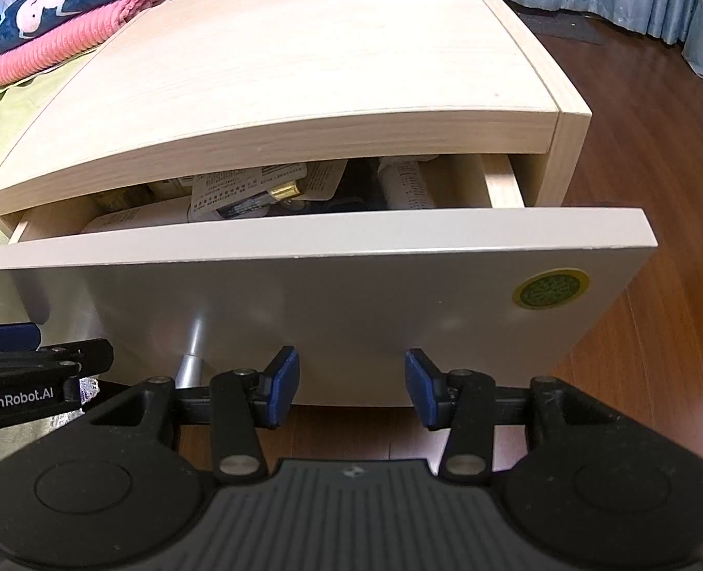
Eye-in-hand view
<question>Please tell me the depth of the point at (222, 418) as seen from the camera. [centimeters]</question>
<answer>I'd estimate 7.5 centimeters.</answer>
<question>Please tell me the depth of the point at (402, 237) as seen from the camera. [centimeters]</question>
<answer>I'd estimate 10.2 centimeters.</answer>
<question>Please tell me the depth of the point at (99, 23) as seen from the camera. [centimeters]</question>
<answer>I'd estimate 54.2 centimeters.</answer>
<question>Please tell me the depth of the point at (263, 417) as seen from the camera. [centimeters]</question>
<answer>I'd estimate 8.9 centimeters.</answer>
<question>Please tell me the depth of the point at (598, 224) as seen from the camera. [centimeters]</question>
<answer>I'd estimate 9.7 centimeters.</answer>
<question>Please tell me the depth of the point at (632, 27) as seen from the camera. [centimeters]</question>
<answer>I'd estimate 88.6 centimeters.</answer>
